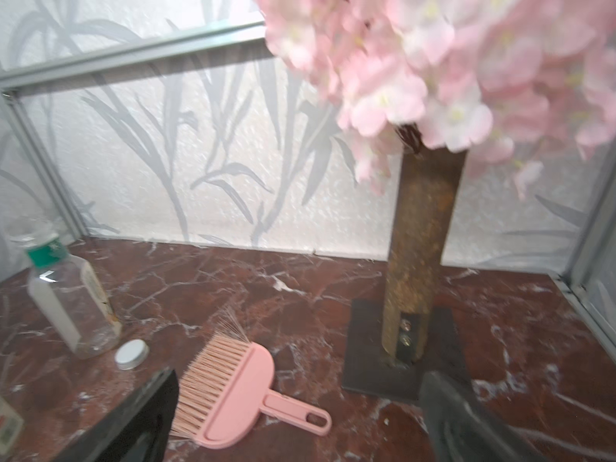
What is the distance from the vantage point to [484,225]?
483 millimetres

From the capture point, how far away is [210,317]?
42.8 centimetres

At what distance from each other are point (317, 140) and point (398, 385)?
0.39 metres

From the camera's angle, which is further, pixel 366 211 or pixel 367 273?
pixel 366 211

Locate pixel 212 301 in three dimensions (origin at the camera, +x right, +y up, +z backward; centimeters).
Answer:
(-17.3, -11.8, -45.9)

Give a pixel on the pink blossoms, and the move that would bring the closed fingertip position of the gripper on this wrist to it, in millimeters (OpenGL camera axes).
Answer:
(456, 60), offset (80, 133, -43)

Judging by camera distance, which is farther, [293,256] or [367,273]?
[293,256]

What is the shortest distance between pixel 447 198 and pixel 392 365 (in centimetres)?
20.9

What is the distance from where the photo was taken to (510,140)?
16.0cm

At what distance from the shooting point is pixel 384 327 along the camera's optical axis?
0.33 m

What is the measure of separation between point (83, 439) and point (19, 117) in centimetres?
93.6

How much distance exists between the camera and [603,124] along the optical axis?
0.14 m

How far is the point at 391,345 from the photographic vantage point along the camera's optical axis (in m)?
0.33

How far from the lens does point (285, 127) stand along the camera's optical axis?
49.7 cm

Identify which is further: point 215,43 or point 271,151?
point 271,151

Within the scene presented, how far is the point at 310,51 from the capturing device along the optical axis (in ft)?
0.58

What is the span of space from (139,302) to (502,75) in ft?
1.88

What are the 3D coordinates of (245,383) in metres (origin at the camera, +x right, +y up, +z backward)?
(-0.079, -0.178, -0.320)
